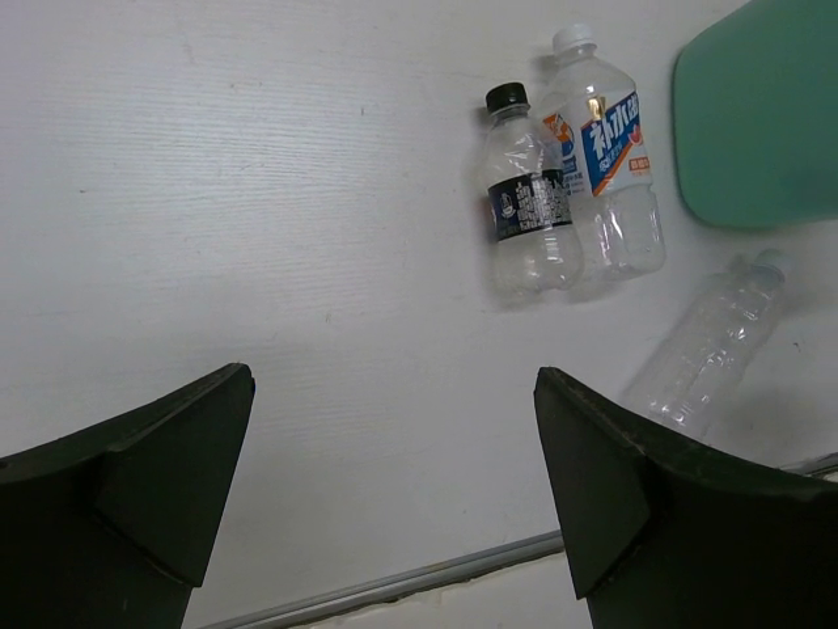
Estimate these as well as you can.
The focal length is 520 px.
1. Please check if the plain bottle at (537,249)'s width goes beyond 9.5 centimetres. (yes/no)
no
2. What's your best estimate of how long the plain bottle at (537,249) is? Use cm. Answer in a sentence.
I'd guess 15.1 centimetres.
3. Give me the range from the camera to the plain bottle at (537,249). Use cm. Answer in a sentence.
It's roughly 36.6 centimetres from the lens.
